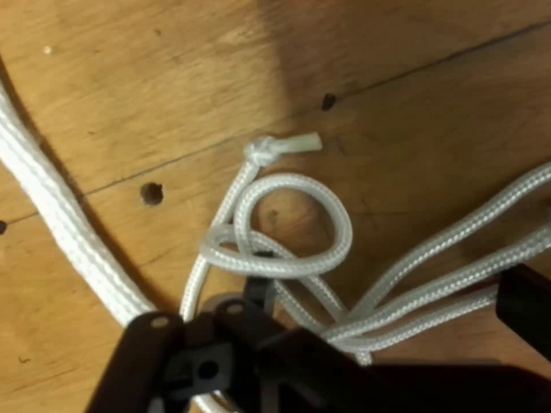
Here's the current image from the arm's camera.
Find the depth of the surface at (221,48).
154 millimeters
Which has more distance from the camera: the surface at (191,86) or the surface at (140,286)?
the surface at (140,286)
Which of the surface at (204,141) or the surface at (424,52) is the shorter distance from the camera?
the surface at (424,52)
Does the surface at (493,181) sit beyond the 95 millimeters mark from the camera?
yes
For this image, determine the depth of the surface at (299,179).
156 millimeters
